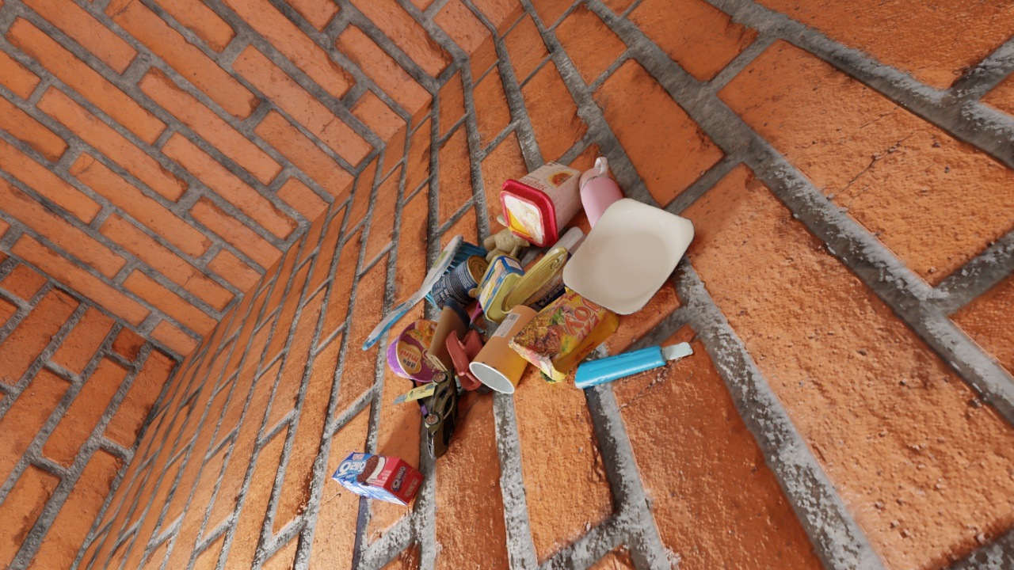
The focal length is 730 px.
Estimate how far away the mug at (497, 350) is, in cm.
111.5
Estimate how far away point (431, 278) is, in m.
1.43
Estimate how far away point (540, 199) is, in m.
1.22
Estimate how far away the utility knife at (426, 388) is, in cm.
129.0
